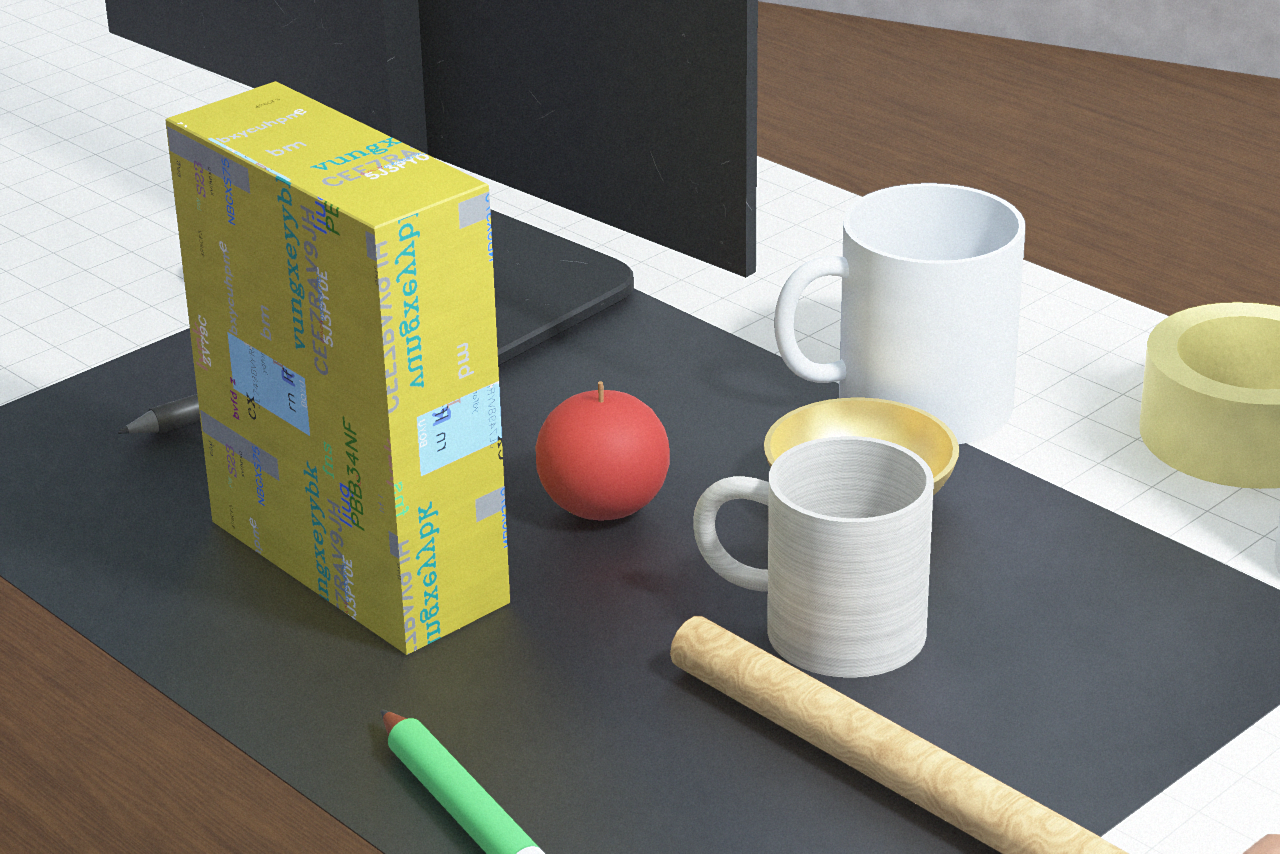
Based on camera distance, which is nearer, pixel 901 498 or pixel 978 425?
pixel 901 498

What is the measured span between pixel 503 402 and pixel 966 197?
264 mm

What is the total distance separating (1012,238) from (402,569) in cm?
37.7

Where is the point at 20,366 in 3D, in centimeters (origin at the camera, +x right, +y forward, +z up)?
(-33.6, 143.0, 3.3)

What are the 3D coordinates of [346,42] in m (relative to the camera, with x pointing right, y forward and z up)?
(-0.157, 1.410, 0.206)

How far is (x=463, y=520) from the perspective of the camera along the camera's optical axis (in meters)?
1.181

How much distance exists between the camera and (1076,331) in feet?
4.737

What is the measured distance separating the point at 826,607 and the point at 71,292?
1.834 ft

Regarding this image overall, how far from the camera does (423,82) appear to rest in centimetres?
142.2

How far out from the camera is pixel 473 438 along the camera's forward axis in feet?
3.824

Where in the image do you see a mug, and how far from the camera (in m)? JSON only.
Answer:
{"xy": [836, 565], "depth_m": 1.140}

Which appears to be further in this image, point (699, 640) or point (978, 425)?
point (978, 425)

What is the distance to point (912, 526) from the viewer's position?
44.92 inches

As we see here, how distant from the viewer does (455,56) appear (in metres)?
1.395

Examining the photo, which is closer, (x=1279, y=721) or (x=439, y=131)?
(x=1279, y=721)

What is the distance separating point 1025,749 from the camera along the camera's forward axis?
1.123 metres

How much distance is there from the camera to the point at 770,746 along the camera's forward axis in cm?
112.7

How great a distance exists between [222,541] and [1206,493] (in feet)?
1.581
